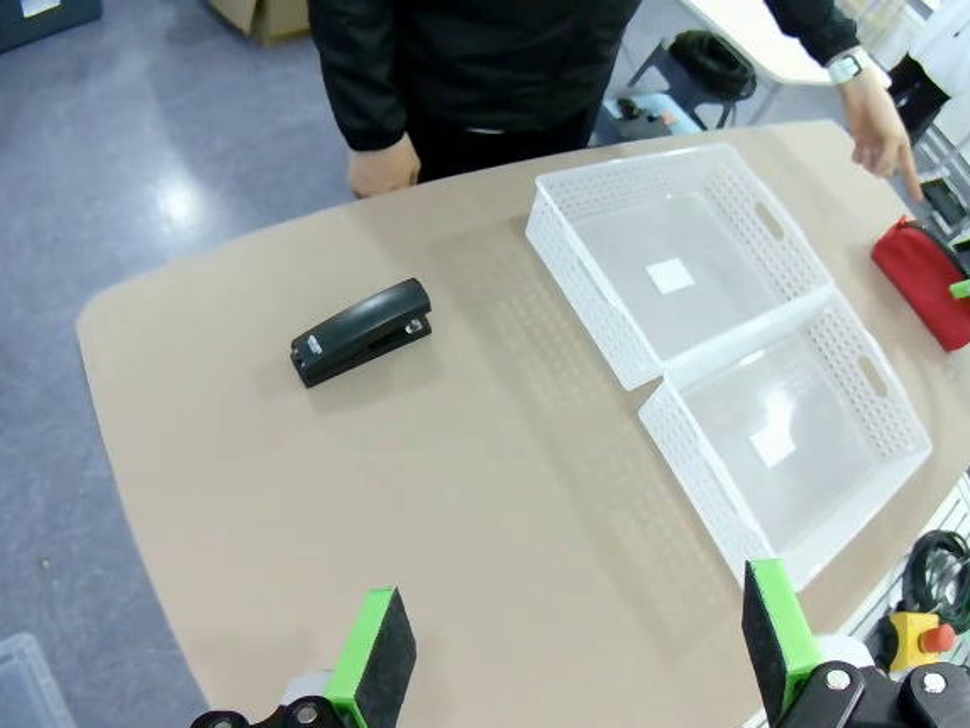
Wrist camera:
Is the red pouch neither left of the centre nor in the exact middle of the photo? Format: JSON
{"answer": "yes"}
After the wrist spins the camera half a turn around its viewing axis, where would the black stapler be relative to the red pouch: right or left? Format: JSON
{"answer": "right"}
If a grayscale depth render shows close things white and distant things black, which would be whiter, the black stapler or the red pouch? Format: JSON
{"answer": "the black stapler"}
Dragging both straight at the camera, does the red pouch reach it after the black stapler? Format: JSON
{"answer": "yes"}
